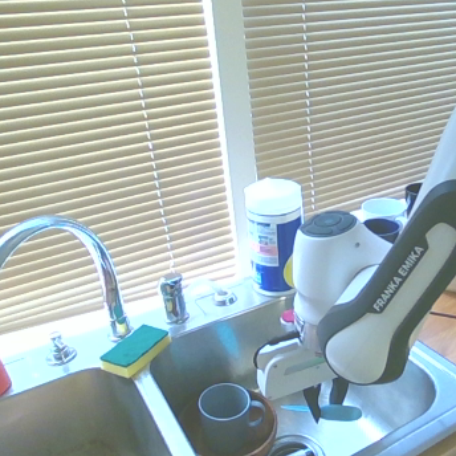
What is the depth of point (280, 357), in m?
0.680
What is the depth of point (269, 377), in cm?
68.6
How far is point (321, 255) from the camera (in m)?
0.607
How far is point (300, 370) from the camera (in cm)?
70.5
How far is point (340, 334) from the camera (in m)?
0.532
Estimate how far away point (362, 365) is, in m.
0.527
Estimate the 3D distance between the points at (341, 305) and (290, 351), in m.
0.173
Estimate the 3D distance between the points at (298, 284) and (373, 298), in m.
0.157
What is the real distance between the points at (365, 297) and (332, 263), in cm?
10.5
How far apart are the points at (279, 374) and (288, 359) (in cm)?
2.5
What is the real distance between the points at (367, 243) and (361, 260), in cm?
2.2
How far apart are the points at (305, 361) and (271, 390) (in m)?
0.059
